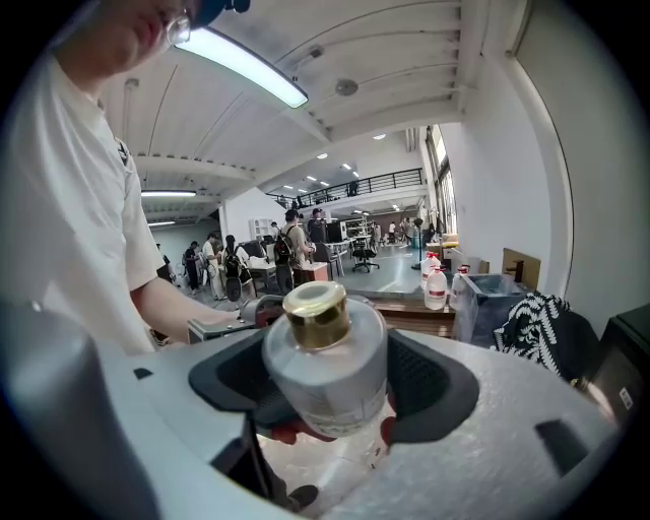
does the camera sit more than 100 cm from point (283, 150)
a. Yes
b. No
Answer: a. Yes
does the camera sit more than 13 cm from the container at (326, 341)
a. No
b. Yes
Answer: a. No
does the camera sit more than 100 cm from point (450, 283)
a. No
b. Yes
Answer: b. Yes
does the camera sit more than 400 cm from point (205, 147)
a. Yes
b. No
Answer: b. No
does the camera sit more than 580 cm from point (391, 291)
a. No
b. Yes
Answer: a. No
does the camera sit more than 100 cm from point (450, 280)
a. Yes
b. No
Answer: a. Yes
